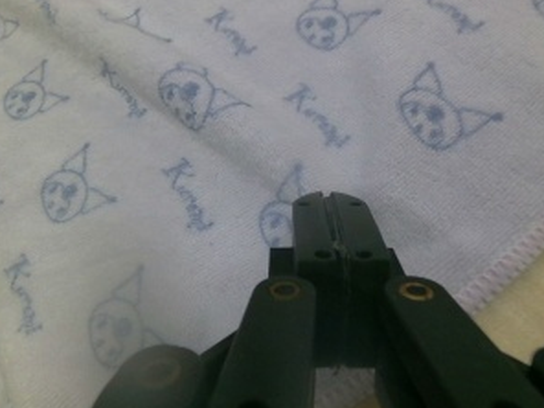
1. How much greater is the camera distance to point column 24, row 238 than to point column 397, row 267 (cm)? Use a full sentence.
The depth of point column 24, row 238 exceeds that of point column 397, row 267 by 6.2cm.
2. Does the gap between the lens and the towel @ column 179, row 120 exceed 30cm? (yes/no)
no
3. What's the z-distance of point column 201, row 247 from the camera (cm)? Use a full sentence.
The distance between the lens and point column 201, row 247 is 12.1cm.
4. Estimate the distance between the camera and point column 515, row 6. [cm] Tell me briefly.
Point column 515, row 6 is at a depth of 12.3cm.
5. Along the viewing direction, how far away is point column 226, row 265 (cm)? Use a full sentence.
The picture puts point column 226, row 265 at a depth of 11.6cm.
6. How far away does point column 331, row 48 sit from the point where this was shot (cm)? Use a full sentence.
Seen from the camera, point column 331, row 48 lies at a depth of 14.4cm.
